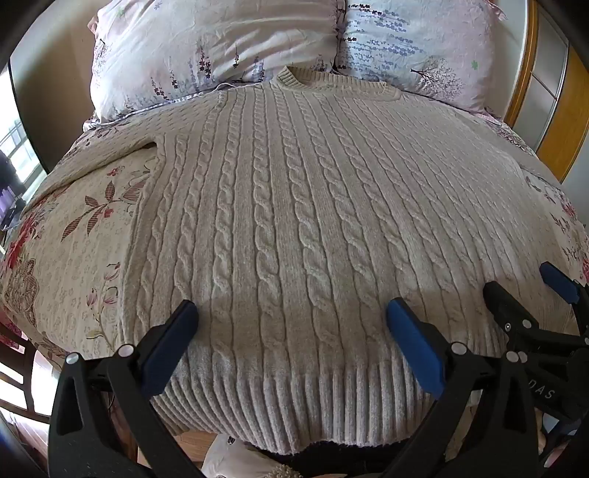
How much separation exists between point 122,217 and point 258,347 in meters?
0.16

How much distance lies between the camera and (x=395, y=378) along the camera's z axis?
86mm

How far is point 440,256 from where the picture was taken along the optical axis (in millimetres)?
123

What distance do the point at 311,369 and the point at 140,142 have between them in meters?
0.30

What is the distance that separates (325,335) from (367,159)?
5.98 inches

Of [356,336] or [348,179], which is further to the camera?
[348,179]

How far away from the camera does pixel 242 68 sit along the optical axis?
306 mm

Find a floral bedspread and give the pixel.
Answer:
(74, 243)

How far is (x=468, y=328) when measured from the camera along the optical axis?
3.69 inches

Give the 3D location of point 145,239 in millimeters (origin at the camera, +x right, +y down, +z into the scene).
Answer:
(-101, -1, 132)

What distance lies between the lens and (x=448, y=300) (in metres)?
0.11

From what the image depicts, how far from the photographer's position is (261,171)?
171 mm

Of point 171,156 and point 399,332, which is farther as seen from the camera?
point 171,156

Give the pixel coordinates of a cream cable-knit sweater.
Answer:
(295,206)

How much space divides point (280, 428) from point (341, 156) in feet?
0.65

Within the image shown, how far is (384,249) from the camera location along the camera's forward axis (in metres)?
0.13

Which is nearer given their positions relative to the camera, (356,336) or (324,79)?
(356,336)

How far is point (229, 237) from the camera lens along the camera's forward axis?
134 millimetres

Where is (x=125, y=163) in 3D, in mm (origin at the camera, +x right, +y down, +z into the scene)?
(-204, -94, 209)
